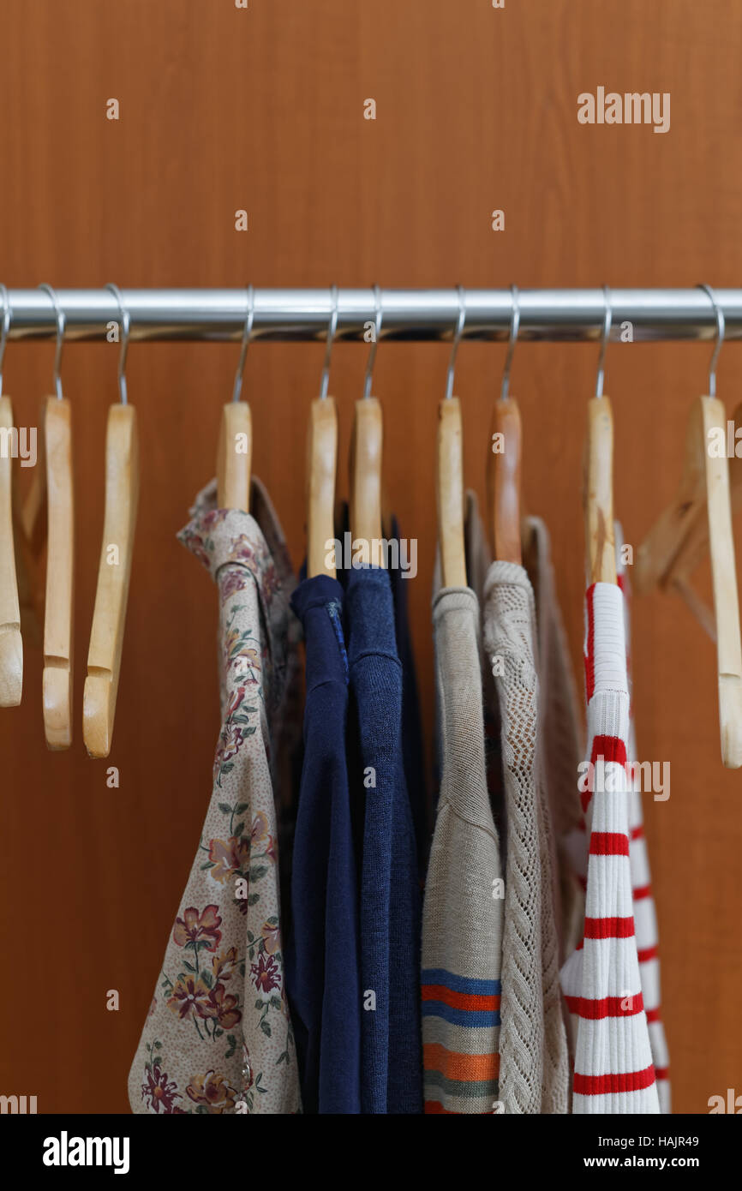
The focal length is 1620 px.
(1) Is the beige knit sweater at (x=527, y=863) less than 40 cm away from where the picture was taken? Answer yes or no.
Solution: No.
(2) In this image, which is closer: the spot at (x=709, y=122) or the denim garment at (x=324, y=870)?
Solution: When the spot at (x=709, y=122) and the denim garment at (x=324, y=870) are compared by distance to the camera, the closer is the denim garment at (x=324, y=870).
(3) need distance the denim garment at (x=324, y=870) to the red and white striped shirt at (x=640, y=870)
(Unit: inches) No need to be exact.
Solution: Between the denim garment at (x=324, y=870) and the red and white striped shirt at (x=640, y=870), the distance is 9 in.
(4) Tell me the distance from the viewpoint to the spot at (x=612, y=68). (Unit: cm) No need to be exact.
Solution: In camera coordinates, the spot at (x=612, y=68) has a depth of 107 cm.
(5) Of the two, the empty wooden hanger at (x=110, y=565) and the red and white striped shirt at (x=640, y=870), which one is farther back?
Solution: Of the empty wooden hanger at (x=110, y=565) and the red and white striped shirt at (x=640, y=870), the camera is farther from the red and white striped shirt.
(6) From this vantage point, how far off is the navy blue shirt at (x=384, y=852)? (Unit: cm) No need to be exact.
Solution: In camera coordinates, the navy blue shirt at (x=384, y=852) has a depth of 76 cm.
